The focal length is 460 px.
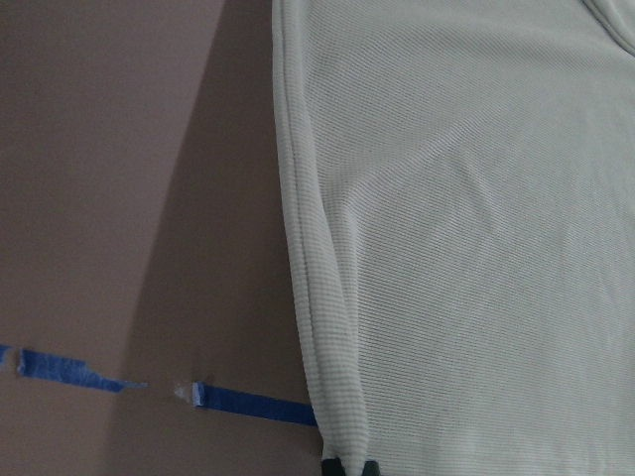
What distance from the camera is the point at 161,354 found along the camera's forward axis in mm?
204

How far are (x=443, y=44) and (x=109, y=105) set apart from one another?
7.89 inches

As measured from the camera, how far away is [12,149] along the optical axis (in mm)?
181

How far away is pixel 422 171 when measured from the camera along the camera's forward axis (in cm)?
27.7

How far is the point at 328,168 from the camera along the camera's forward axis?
0.809 feet

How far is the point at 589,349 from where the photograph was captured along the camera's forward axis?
0.35 meters

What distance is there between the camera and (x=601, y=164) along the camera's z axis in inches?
14.41

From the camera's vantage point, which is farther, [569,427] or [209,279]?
[569,427]

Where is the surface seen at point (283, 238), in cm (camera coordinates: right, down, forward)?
(-1.8, -0.1, 23.3)

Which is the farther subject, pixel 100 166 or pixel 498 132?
pixel 498 132

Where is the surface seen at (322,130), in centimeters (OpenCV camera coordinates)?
(0.3, -5.9, 24.6)

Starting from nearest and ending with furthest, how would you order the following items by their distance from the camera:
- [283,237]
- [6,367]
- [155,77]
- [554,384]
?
[6,367] < [155,77] < [283,237] < [554,384]

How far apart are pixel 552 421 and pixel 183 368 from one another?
0.861ft

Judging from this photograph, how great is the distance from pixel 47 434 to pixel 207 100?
158mm

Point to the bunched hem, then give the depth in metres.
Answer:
(332,377), 0.162 metres

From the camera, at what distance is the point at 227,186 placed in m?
0.22

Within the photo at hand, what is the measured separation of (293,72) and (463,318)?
179 mm

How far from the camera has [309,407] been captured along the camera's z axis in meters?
0.24
